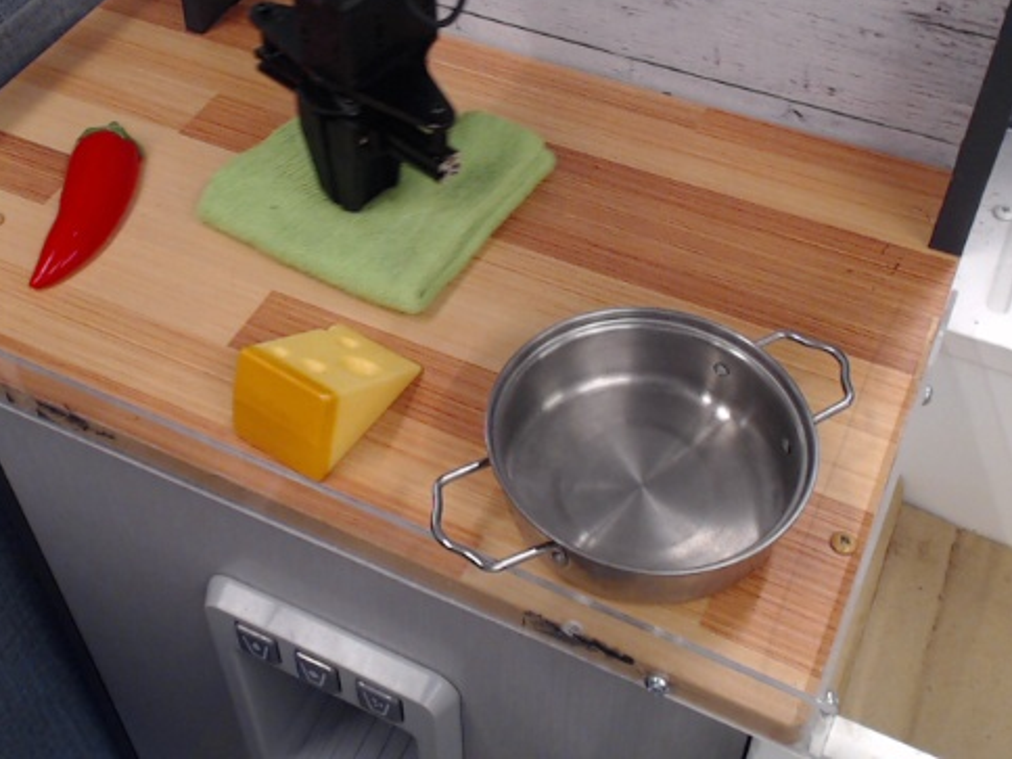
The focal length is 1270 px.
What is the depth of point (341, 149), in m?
0.477
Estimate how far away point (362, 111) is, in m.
0.468
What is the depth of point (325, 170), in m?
0.500
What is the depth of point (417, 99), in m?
0.450
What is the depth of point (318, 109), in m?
0.479
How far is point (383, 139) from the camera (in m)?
0.472
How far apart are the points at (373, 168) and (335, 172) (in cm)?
1.9
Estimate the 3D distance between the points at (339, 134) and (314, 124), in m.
0.015
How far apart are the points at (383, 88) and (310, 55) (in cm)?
3.1
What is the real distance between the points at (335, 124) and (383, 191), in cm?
4.7
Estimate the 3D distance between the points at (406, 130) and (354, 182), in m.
0.034
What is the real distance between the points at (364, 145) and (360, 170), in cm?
1.3
